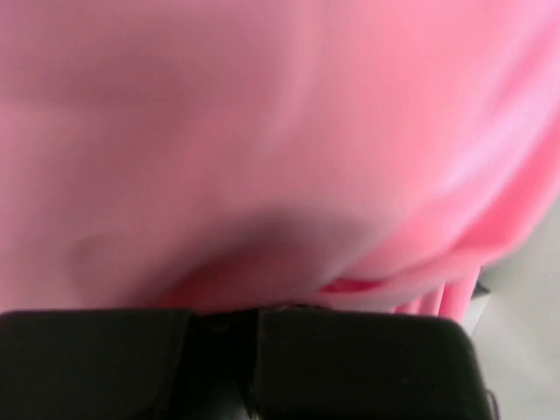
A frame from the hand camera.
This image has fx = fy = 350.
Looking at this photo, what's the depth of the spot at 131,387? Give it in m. roughly 0.030 m
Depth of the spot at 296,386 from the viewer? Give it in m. roughly 0.030 m
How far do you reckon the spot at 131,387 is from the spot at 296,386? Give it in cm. roughly 1.4 cm
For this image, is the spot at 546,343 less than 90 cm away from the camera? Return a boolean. true
